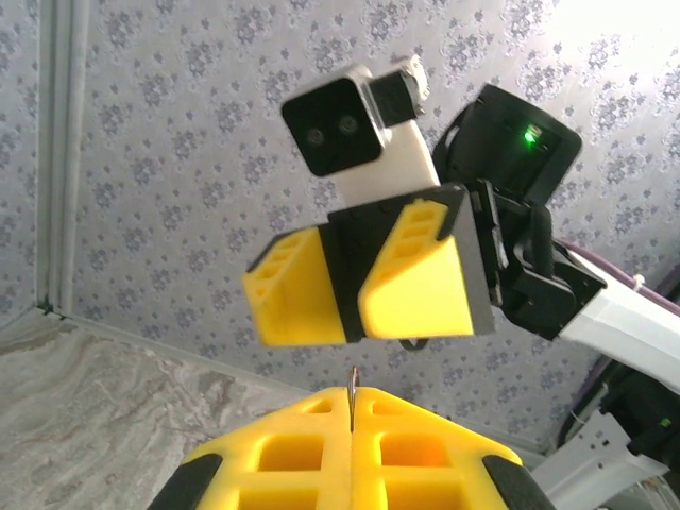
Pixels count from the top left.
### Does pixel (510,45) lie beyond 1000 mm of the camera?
No

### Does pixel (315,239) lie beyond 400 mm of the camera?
No

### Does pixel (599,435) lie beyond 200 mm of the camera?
Yes

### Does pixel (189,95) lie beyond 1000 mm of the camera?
No

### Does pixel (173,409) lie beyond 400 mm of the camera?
Yes

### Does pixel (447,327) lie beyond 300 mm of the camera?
No

